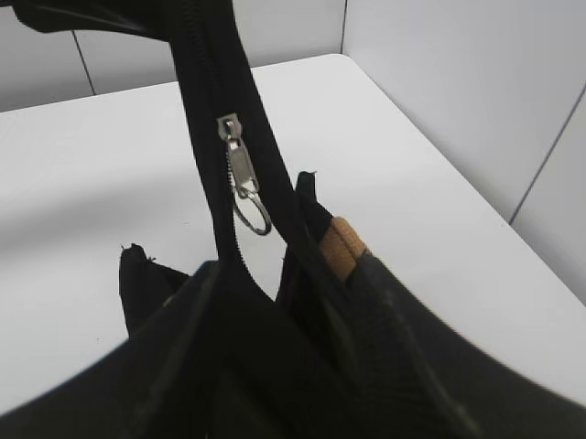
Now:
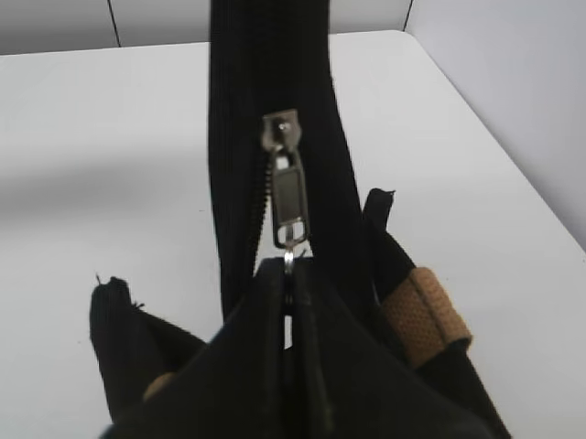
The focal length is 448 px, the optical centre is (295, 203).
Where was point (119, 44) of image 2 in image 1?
[94, 93]
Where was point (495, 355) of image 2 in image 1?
[435, 305]
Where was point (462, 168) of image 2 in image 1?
[399, 163]
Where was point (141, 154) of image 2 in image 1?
[126, 183]
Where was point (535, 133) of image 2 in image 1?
[454, 127]
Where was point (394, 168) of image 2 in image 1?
[343, 170]
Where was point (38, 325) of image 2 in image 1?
[59, 330]
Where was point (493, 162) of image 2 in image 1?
[424, 155]
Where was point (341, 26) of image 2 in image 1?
[286, 55]
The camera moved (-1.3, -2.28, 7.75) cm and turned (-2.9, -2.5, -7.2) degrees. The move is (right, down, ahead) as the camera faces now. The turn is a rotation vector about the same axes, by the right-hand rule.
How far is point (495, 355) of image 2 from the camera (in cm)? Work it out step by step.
Same point in image 1: (435, 305)
Lens distortion: small
With the camera's turn undone = (435, 305) rotated by (2.9, 2.5, 7.2) degrees = (442, 301)
Parallax in y = 301 - 355 = -54 px
Pixels from centre = 301 - 203 = 98 px
Depth = (focal length · move down - pixels from centre · move ahead) / parallax = (448 · (-2.28) - 98 · 7.75) / (-54) = (-1021.44 - 759.5) / (-54) = -1780.94 / (-54) = 33.0 cm
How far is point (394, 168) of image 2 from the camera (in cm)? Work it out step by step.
Same point in image 1: (343, 170)
Lens distortion: small
With the camera's turn undone = (343, 170) rotated by (2.9, 2.5, 7.2) degrees = (368, 154)
Parallax in x = 368 - 394 = -26 px
Pixels from centre = 368 - 295 = 73 px
Depth = (focal length · move right - pixels from centre · move ahead) / parallax = (448 · (-1.3) - 73 · 7.75) / (-26) = (-582.4 - 565.75) / (-26) = -1148.15 / (-26) = 44.2 cm
